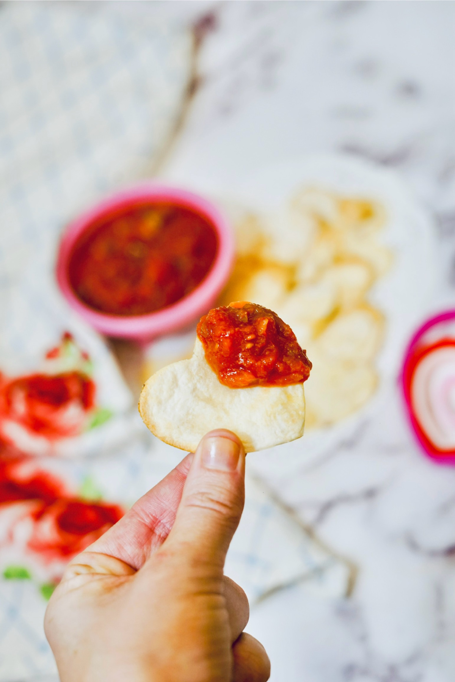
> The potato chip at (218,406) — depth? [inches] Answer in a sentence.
The camera is 12.7 inches from the potato chip at (218,406).
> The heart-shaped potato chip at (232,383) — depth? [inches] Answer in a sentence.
The camera is 12.6 inches from the heart-shaped potato chip at (232,383).
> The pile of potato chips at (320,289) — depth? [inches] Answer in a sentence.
The camera is 17.6 inches from the pile of potato chips at (320,289).
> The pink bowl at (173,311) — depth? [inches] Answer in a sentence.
The camera is 17.0 inches from the pink bowl at (173,311).
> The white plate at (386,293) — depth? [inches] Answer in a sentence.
The camera is 18.0 inches from the white plate at (386,293).
